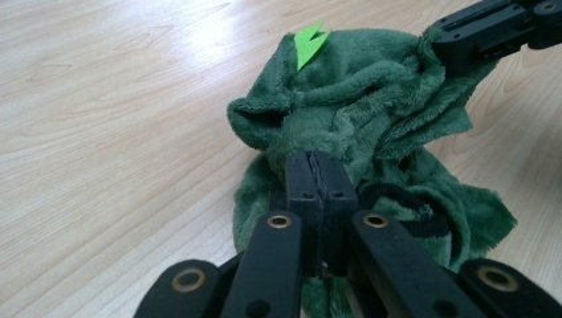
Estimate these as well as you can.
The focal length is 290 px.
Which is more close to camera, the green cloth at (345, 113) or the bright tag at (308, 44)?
green cloth
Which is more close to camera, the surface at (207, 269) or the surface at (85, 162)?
surface at (207, 269)
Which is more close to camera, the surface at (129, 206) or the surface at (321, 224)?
surface at (321, 224)
